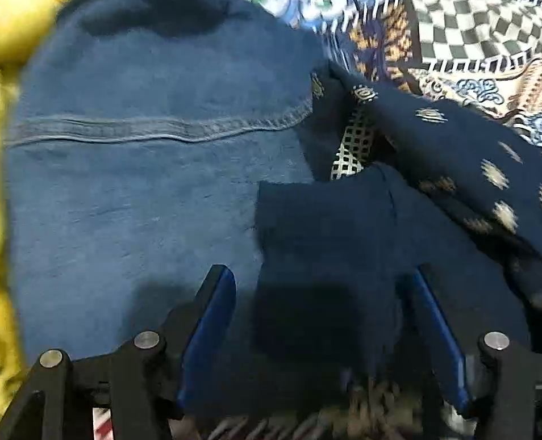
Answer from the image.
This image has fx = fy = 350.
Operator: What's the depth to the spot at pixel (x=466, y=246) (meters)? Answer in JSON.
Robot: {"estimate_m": 0.123}
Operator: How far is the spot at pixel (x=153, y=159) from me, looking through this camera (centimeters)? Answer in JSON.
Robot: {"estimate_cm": 17.1}
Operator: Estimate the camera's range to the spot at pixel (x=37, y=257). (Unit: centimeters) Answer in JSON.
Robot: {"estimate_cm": 13.6}
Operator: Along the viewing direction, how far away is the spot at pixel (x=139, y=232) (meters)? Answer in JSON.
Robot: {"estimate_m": 0.155}
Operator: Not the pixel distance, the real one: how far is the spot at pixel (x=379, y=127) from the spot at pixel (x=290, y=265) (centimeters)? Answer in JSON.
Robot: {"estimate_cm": 6.6}
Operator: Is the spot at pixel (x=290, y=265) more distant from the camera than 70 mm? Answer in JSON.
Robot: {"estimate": true}
